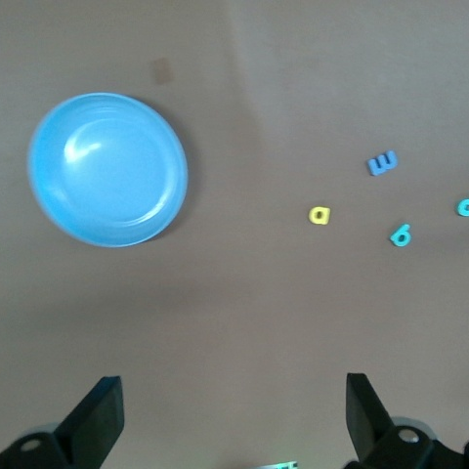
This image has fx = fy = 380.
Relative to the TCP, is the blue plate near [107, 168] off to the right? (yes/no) No
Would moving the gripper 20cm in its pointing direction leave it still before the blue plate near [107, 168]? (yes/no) Yes
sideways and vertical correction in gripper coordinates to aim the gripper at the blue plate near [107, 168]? Left by 19.5cm, up by 12.6cm
